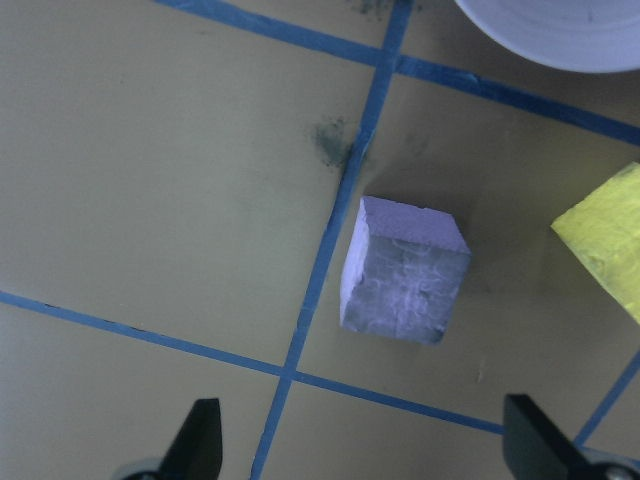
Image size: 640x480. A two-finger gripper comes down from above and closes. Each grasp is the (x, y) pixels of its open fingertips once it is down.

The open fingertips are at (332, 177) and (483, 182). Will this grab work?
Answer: No

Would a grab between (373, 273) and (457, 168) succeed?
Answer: No

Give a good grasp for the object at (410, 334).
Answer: [[332, 256], [465, 278]]

